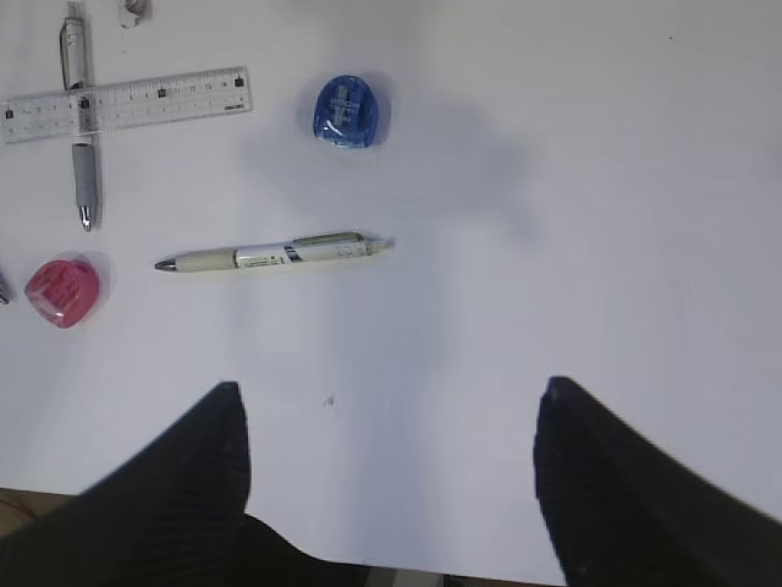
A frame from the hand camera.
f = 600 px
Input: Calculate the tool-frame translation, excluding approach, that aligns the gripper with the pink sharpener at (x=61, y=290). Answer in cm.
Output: 19.9 cm to the left, 9.4 cm down
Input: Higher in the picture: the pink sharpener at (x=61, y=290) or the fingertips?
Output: The pink sharpener at (x=61, y=290)
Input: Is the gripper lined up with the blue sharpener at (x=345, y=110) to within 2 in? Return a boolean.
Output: True
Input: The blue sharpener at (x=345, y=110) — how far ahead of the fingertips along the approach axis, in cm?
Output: 26.2 cm
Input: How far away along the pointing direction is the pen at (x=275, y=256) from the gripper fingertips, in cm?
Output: 24.0 cm
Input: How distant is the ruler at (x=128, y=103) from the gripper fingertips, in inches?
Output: 13.6 in
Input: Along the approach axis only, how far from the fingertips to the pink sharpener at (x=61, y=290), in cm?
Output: 24.5 cm
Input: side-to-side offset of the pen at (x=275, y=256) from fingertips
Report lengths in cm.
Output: 6.4 cm to the left
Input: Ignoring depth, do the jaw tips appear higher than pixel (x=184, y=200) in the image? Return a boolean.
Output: False
